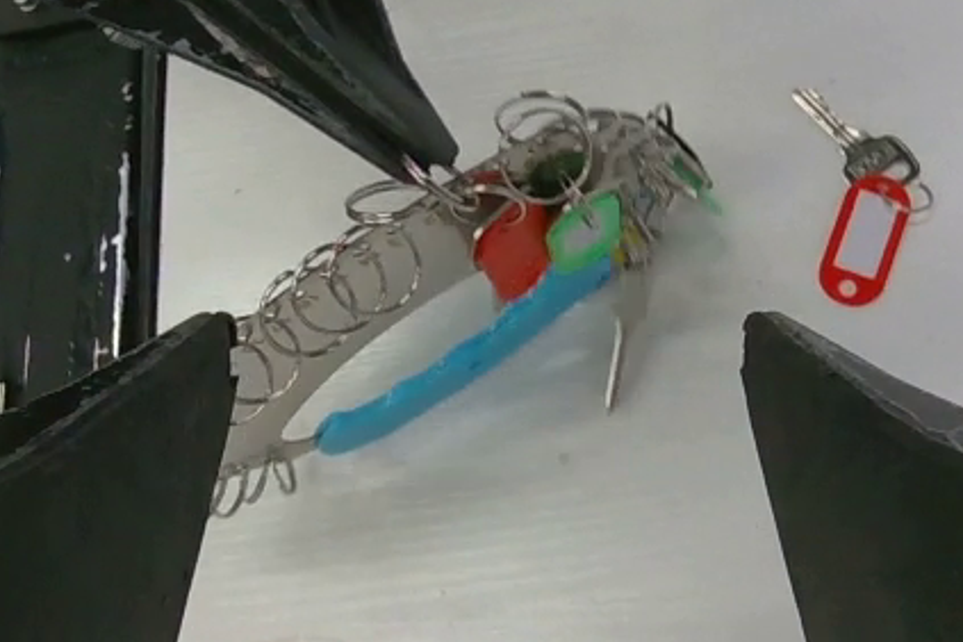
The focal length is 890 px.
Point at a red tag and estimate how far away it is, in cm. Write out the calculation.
Location: (873, 219)
Edges: (843, 303), (887, 177)
Size in the image = sqrt((887 - 843)^2 + (303 - 177)^2) = 133 px
Actual size: about 4.8 cm
Distance = focal length * actual size / size in the image = 890 * 4.8 / 133 = 32.1 cm
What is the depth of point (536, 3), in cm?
36.1
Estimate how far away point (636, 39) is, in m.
0.348
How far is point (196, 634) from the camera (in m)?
0.301
